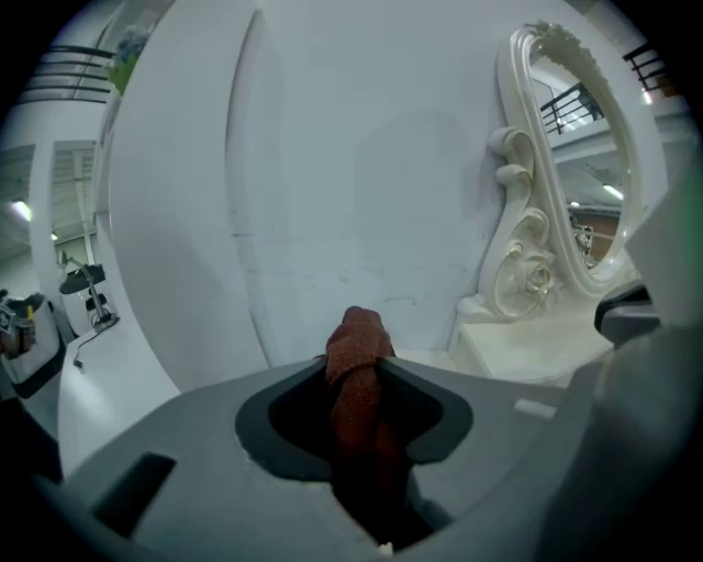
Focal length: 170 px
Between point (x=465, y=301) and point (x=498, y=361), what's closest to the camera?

point (x=498, y=361)

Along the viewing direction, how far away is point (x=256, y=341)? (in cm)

approximately 40.8 cm

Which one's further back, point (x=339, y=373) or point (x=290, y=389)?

point (x=339, y=373)

